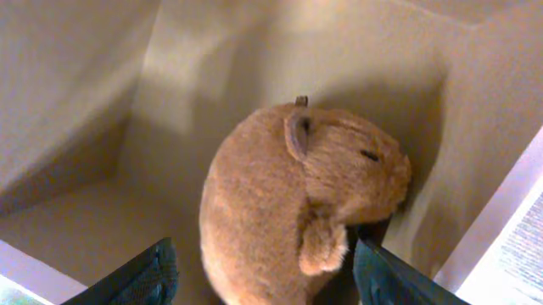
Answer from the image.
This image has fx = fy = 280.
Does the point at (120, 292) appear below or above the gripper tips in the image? Below
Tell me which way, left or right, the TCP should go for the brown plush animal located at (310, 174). Right
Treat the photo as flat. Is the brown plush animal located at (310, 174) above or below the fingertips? Above
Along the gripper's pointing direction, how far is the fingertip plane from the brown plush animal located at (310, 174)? 2.6 cm
